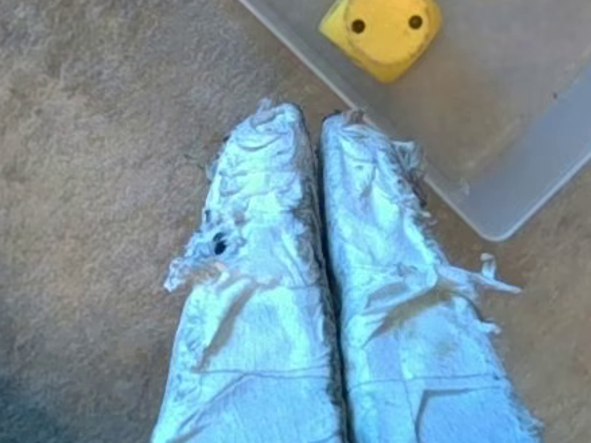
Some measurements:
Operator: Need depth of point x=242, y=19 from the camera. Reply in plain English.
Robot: Point x=242, y=19 appears at a camera distance of 503 mm.
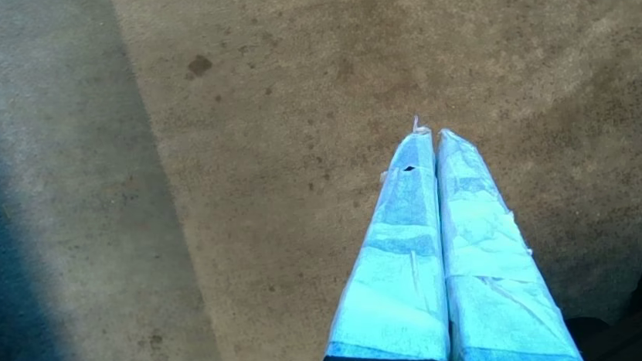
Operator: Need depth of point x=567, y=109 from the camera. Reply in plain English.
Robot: Point x=567, y=109 appears at a camera distance of 492 mm.
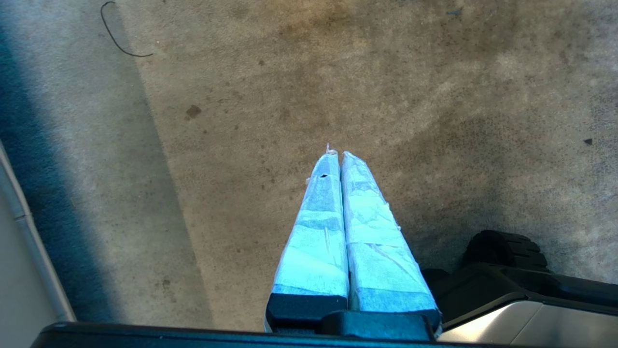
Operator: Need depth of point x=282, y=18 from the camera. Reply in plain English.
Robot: Point x=282, y=18 appears at a camera distance of 482 mm.
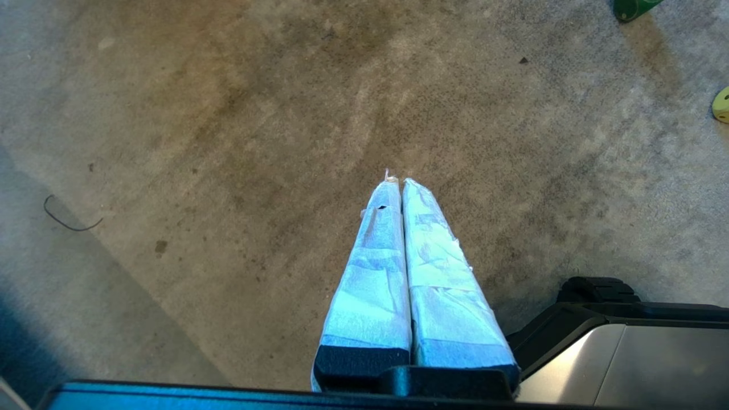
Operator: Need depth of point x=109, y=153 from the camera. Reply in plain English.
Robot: Point x=109, y=153 appears at a camera distance of 601 mm.
